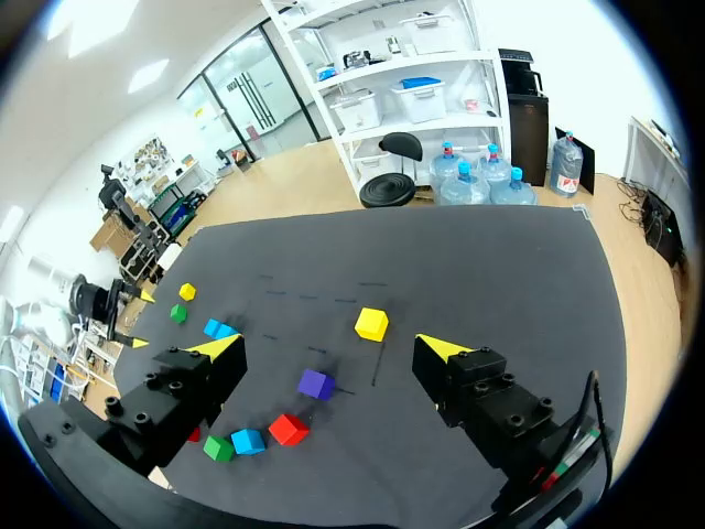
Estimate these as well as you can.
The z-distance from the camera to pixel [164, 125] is 3.10 m.
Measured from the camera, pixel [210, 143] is 4.02 m away.
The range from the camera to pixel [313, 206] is 2.19 m.
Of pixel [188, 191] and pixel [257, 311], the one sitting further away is pixel [188, 191].
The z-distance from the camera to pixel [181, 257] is 0.75 m.
